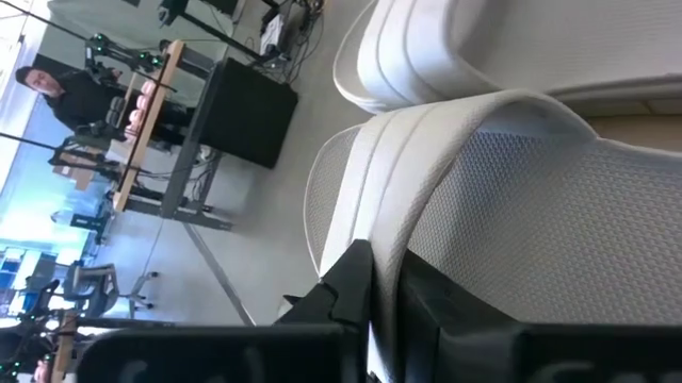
* **more remote of the surface at (335, 36) and the surface at (192, 290):** the surface at (192, 290)
* **range to the surface at (141, 227):** 4.51 m
* **true distance the surface at (208, 43) to the surface at (141, 227):** 2.77 m
* **the surface at (192, 290) to the surface at (335, 36) straight line:** 2.42 m
* **depth order the surface at (259, 17) vs the surface at (71, 121) - farther:** the surface at (259, 17)
* **camera-nearest of the surface at (208, 43) and the surface at (330, 28):** the surface at (330, 28)
* **distance between the surface at (259, 17) and the surface at (71, 121):** 1.97 m
